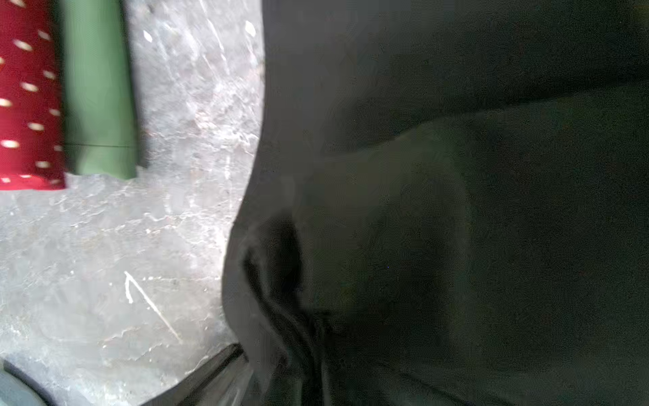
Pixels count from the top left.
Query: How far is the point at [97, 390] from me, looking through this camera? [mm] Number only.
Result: 218
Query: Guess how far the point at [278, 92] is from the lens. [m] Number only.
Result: 0.112
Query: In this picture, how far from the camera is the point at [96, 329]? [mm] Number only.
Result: 201
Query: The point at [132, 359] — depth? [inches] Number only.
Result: 7.5
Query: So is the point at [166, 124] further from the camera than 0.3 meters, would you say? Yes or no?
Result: no
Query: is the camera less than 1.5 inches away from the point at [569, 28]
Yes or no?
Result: no
